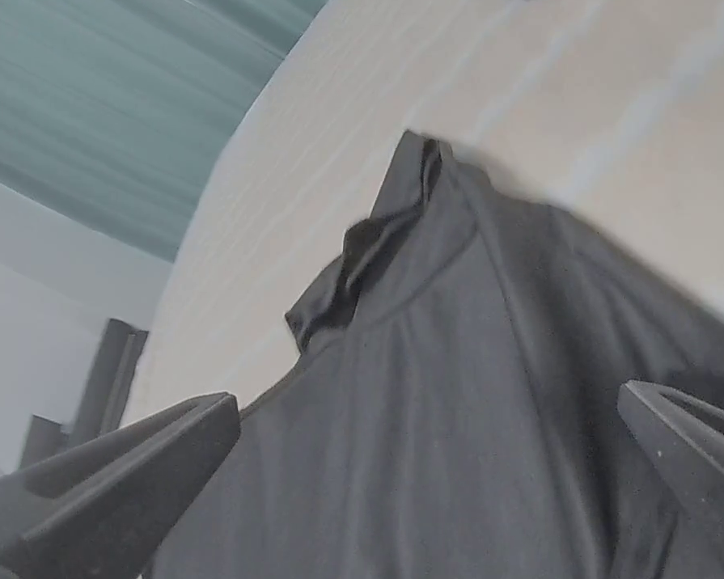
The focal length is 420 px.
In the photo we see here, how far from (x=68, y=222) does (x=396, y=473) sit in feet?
8.979

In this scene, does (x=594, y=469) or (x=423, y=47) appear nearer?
(x=594, y=469)

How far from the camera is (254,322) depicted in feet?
1.372

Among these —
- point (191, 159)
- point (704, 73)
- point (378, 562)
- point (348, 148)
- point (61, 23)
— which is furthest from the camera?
point (191, 159)

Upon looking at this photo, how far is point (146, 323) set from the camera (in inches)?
96.12

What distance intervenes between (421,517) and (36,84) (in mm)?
2257

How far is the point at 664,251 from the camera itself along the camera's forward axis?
113mm

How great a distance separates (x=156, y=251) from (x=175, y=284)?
1.716 m

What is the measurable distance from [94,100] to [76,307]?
1.149 metres

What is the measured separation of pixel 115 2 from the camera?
1254 mm

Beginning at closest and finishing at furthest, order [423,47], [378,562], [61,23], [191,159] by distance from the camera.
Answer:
[378,562] → [423,47] → [61,23] → [191,159]

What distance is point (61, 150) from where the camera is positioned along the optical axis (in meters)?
1.841

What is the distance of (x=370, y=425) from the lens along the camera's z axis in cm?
20.6

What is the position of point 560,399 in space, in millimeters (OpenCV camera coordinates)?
(58, 35, 120)

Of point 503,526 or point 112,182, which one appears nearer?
point 503,526

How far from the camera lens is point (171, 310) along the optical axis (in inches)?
37.96

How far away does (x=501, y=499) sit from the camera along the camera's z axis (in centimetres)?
13.6

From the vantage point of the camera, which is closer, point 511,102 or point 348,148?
point 511,102

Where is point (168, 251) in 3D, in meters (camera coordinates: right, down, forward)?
(-1.217, -0.196, 2.568)

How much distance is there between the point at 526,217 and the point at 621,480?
95mm

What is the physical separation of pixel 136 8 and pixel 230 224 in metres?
1.255

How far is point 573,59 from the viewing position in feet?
0.540

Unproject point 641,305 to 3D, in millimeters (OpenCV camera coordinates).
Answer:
(83, 8, 112)
